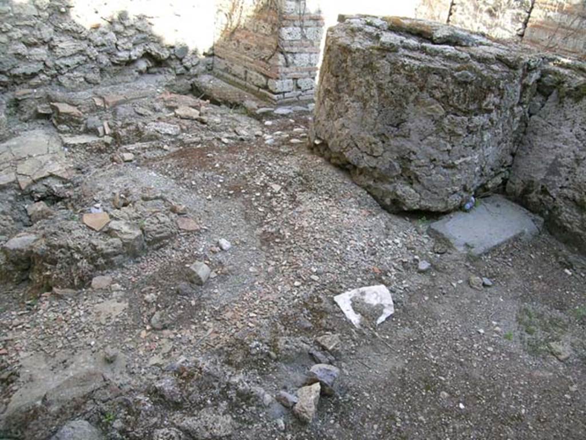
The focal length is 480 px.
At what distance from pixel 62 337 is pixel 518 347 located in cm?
237

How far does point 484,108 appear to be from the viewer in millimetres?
3047

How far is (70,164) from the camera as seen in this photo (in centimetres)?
387

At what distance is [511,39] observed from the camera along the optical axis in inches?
208

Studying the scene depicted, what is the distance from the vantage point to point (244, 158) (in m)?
3.93

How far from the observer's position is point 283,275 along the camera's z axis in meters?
2.80

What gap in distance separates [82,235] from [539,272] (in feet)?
9.47

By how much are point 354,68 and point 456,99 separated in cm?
72

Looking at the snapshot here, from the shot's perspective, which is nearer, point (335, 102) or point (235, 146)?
point (335, 102)

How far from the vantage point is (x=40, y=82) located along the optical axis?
14.8 ft

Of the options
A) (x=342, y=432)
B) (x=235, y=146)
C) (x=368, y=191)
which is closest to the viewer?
(x=342, y=432)

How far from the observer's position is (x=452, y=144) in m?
3.12

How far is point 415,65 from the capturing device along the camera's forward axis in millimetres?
2998

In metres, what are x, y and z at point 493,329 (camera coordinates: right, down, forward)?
(1.12, 0.61, 2.70)

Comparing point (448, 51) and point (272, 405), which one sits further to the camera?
point (448, 51)

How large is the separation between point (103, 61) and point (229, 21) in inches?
56.1

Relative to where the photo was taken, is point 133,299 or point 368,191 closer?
point 133,299

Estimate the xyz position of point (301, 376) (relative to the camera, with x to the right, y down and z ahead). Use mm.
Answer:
(39, 736, 2285)

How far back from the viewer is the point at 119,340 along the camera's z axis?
2.38m

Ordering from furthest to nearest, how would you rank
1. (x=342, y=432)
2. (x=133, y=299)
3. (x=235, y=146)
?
(x=235, y=146) → (x=133, y=299) → (x=342, y=432)

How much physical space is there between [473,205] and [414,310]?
3.83ft

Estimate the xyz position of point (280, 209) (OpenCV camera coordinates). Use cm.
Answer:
(-8, -7, 332)

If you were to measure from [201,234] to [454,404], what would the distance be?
1739 mm
